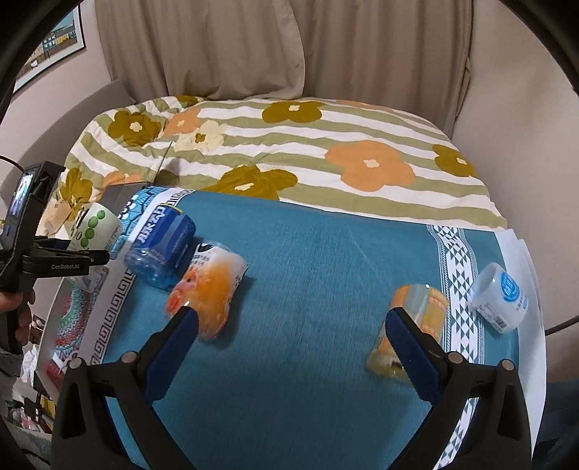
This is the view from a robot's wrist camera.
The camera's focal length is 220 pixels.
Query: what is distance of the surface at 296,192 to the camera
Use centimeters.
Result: 58.6
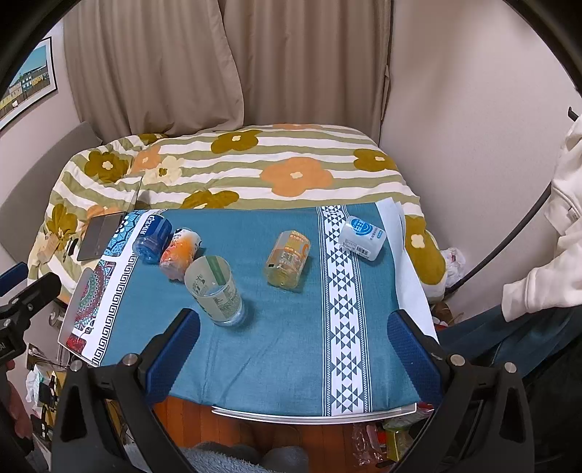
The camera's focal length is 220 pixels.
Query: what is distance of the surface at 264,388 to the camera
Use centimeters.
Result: 27.0
